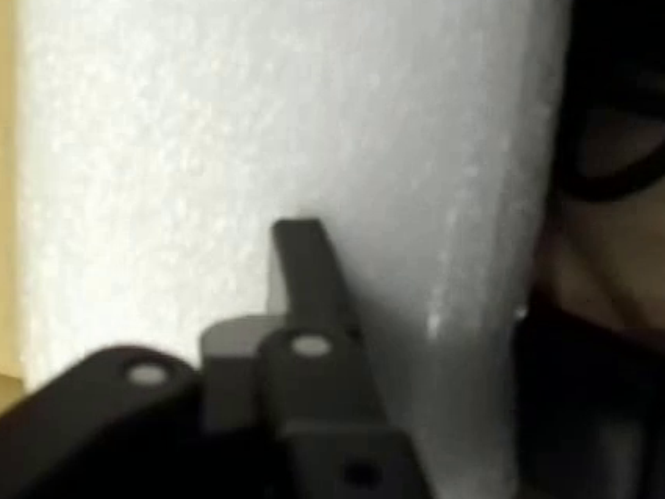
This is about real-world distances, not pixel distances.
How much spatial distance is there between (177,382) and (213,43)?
6.7cm

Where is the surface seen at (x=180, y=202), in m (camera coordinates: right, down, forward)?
(-0.024, -0.007, 0.178)

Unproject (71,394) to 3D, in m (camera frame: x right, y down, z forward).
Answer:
(-0.026, 0.015, 0.115)

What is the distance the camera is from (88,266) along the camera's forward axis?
190 mm

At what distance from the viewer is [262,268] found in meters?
0.173

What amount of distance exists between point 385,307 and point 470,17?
0.041 m

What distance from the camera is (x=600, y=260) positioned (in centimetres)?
20.7

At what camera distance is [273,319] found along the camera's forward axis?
148 millimetres

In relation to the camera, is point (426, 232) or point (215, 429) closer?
point (215, 429)

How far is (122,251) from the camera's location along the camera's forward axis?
0.186m

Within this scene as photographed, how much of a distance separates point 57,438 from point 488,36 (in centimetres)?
7.9

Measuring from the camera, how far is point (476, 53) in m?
0.153

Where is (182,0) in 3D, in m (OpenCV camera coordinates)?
(-0.023, -0.037, 0.170)

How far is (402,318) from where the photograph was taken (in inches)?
6.22

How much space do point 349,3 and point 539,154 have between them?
32mm

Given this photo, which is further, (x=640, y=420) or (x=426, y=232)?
(x=426, y=232)

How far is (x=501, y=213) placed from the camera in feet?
0.515

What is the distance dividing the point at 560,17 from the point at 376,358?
5.1 cm

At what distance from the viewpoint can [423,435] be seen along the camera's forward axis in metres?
0.153

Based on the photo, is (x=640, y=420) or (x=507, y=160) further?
(x=507, y=160)

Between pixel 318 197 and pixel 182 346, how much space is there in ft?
0.119
